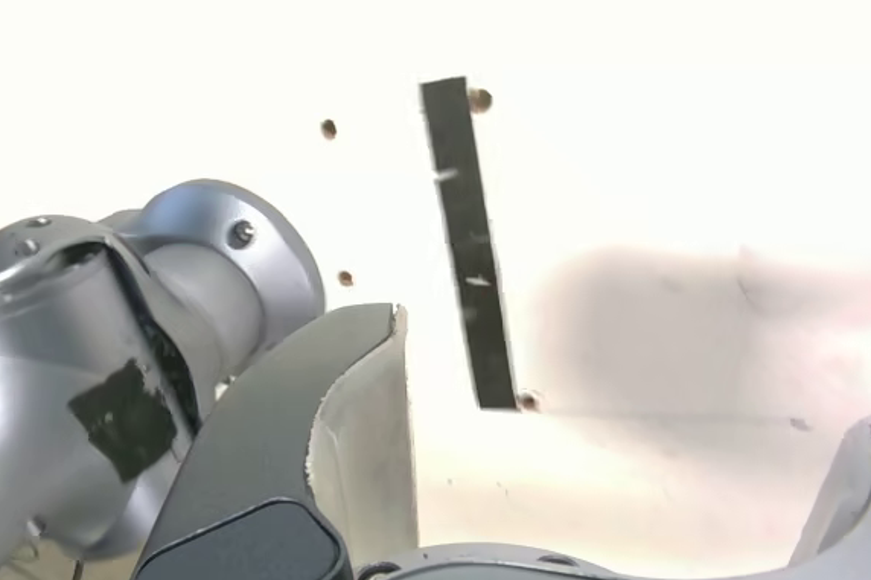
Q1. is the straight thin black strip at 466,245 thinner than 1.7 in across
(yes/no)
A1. Yes.

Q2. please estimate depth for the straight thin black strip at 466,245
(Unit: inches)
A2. 9.9 in.

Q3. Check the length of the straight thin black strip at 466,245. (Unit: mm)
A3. 150 mm.

